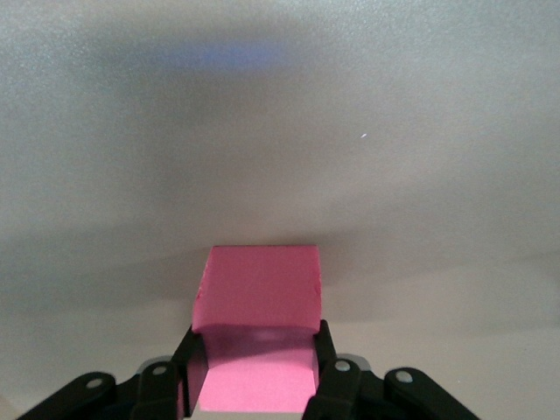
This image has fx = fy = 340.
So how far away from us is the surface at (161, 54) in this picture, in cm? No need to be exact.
14
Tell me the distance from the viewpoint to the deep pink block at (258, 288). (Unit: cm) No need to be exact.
16
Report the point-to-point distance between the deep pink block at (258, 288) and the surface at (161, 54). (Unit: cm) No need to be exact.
11
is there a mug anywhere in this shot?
No, no mug in view.
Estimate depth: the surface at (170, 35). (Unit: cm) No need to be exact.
14
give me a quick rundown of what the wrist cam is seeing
A pink block sits between two black gripper fingers at the bottom of the frame. Behind it is a plain greyish-white surface with soft shadows and a faint bluish patch near the top. Nothing else of note is in view.
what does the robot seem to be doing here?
It looks like it's grasping or holding a pink block with its gripper.
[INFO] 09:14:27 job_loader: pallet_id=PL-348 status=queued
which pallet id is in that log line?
PL-348
